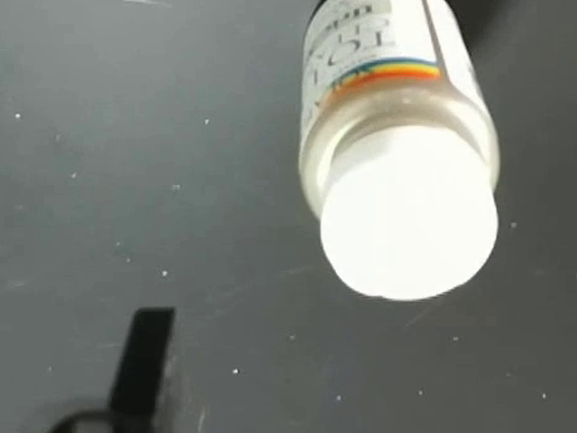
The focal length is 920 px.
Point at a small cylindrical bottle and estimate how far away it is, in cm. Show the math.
Position in the image: (397, 130)
Opposite edges: (301, 138), (497, 138)
Apparent size = 497 − 301 = 196 px
Actual size ≈ 4.8 cm
Depth = focal length × actual size ÷ apparent size = 920 × 4.8 ÷ 196 = 22.5 cm
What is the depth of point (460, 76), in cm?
23.6
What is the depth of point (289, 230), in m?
0.347
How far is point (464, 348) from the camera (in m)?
0.375
